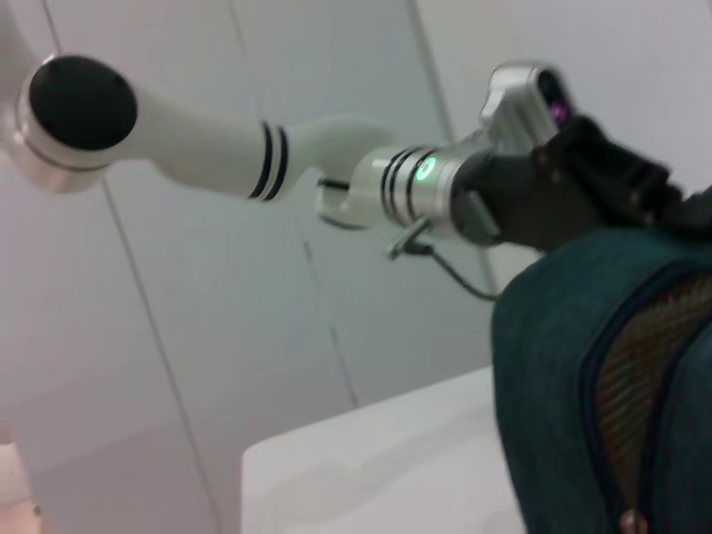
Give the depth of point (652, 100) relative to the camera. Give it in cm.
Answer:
77.7 cm
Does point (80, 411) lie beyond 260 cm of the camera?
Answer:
no
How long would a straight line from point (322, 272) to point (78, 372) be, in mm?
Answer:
559 mm
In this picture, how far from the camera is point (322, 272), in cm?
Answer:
144.5 cm
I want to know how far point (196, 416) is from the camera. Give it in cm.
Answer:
146.7 cm
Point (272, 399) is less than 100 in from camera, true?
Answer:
yes
